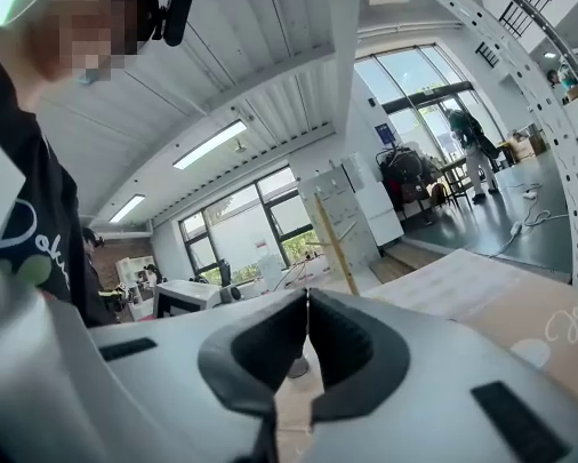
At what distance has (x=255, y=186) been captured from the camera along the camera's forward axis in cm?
399.2

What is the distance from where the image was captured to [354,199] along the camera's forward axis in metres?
2.790

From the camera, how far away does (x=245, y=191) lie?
4.061 metres

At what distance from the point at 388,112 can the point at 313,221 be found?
3285mm

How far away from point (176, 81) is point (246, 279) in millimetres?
3990

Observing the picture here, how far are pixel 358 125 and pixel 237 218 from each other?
11.647 ft

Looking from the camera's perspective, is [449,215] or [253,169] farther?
[253,169]

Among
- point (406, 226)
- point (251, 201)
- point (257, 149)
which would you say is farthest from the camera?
point (251, 201)

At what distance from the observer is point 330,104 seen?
8.260ft

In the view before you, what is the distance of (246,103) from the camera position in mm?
1963

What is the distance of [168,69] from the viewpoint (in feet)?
3.466

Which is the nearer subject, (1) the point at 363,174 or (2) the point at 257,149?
(1) the point at 363,174

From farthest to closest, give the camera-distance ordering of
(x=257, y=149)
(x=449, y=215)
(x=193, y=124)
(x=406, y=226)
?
(x=257, y=149)
(x=406, y=226)
(x=449, y=215)
(x=193, y=124)

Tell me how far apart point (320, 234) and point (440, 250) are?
186.6cm

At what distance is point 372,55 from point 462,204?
4704mm

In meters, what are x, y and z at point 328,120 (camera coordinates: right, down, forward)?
(0.787, -2.274, 3.027)

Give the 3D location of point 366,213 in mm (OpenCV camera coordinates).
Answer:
(1301, -289, 2718)

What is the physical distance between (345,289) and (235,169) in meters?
3.279

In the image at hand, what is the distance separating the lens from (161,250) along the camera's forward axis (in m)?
4.300

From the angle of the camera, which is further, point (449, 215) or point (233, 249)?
point (233, 249)

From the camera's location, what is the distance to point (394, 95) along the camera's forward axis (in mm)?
3020

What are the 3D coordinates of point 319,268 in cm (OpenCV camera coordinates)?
(56.5, 70.3, 323.8)

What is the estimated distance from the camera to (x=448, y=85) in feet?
8.263
